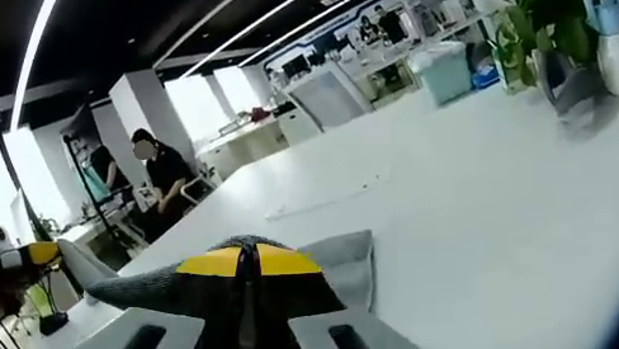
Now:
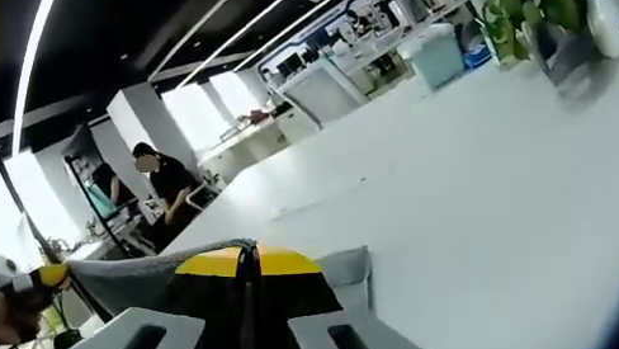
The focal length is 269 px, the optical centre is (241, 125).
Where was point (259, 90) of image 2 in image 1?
[262, 88]
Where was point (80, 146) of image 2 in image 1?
[80, 127]
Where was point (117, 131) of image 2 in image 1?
[117, 115]
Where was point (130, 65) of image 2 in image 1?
[136, 50]
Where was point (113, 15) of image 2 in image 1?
[124, 0]
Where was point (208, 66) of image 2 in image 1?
[214, 59]
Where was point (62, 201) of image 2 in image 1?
[56, 180]
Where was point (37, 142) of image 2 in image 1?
[36, 119]
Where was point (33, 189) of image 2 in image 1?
[29, 166]
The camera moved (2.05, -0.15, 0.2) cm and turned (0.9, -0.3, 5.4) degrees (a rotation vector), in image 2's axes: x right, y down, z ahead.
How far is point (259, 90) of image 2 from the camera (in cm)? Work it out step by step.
In image 1: (262, 88)
Lens distortion: small
Without the rotation = (262, 88) rotated by (-0.9, 0.3, -5.4) degrees = (260, 90)
Shift in x = 260 - 259 = 1 px, too small to triangulate
Estimated depth ≈ 559.9 cm
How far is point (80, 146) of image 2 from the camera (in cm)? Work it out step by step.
In image 1: (80, 127)
Lens distortion: too large to triangulate
Estimated depth ≈ 182.3 cm
